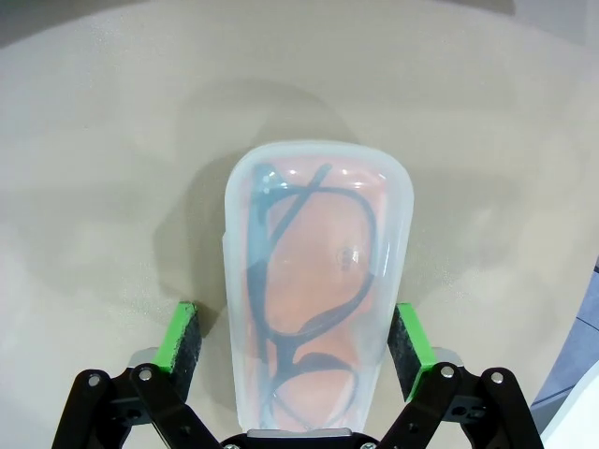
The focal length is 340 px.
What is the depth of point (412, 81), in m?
0.113
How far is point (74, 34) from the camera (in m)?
0.107
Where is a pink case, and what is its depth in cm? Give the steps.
Pixel: (318, 282)
Endpoints: (226, 284), (398, 288)
Apparent size = √((398 - 226)² + (288 - 284)²) = 172 px
Real size ≈ 6.6 cm
Distance = focal length × real size / apparent size = 340 × 6.6 / 172 = 13.0 cm
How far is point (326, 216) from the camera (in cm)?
11.8
